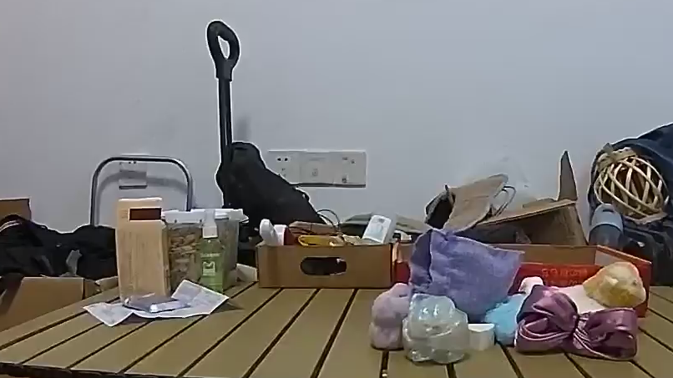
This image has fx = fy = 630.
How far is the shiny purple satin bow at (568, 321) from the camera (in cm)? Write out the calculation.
Real span ≈ 11.6 cm
Edge pixels: (518, 317), (638, 327)
Span in the image = √((638 - 518)² + (327 - 317)²) = 120 px
Distance from the camera = focal length · real span / span in the image = 630 · 11.6 / 120 = 60.9 cm
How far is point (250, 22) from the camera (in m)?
1.49
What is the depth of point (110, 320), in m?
0.69
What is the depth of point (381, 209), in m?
1.56
